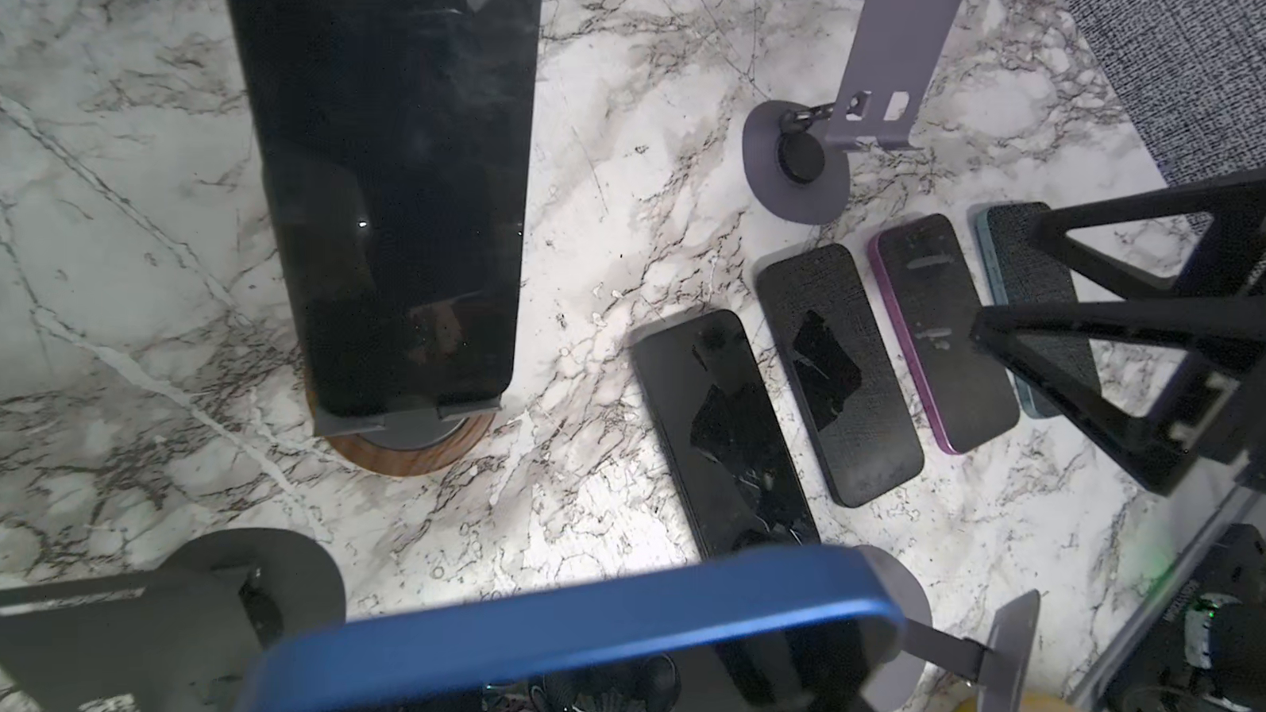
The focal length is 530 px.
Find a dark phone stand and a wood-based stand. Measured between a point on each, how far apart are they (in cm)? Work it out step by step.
Dark phone stand: pixel (110, 650), depth ~ 12.7 cm
Wood-based stand: pixel (411, 452), depth ~ 25.0 cm
Difference in the image plane ~ 4.3 cm
Depth difference = 25.0 - 12.7 = 12.3 cm
Straight-line distance = sqrt(difference in the image plane**2 + depth difference**2) = sqrt(4.3**2 + 12.3**2) = 13.0 cm
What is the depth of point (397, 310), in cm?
17.2
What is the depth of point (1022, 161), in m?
0.410
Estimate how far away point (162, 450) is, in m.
0.229
